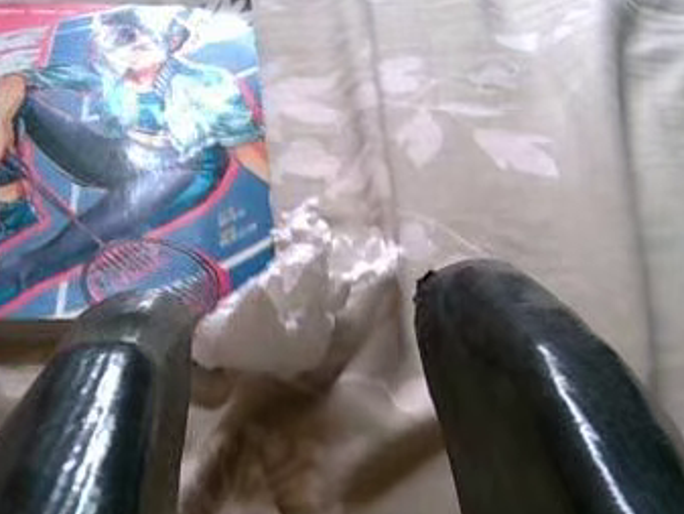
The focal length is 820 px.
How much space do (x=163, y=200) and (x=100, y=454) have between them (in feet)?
0.878

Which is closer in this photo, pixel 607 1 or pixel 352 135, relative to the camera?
pixel 352 135

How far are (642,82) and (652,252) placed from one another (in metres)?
0.130

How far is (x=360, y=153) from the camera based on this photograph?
0.370m

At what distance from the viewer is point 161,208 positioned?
12.43 inches

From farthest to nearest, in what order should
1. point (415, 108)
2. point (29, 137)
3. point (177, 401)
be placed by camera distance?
1. point (415, 108)
2. point (29, 137)
3. point (177, 401)

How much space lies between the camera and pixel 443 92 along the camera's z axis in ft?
1.350

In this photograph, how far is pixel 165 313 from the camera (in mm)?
82

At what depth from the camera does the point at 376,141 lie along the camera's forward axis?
0.377m

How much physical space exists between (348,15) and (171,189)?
0.181 meters

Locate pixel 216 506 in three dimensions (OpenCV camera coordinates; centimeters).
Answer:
(-3.9, 7.7, 24.4)

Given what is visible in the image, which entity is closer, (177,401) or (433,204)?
(177,401)

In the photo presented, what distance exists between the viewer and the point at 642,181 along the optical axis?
37.8cm

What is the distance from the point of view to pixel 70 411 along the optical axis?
0.063 m

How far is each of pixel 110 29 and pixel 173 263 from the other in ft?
0.553

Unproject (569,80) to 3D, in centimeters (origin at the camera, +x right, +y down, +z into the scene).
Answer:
(11.4, -8.8, 42.8)

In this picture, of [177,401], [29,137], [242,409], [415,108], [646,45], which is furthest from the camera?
[646,45]

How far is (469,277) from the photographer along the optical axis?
0.092 metres

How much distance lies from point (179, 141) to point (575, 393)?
0.984ft

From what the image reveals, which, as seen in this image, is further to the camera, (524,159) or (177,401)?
(524,159)

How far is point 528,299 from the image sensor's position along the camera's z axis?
0.081 m

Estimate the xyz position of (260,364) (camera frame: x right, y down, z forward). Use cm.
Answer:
(-2.6, 3.4, 25.5)

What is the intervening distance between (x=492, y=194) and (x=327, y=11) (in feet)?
0.528
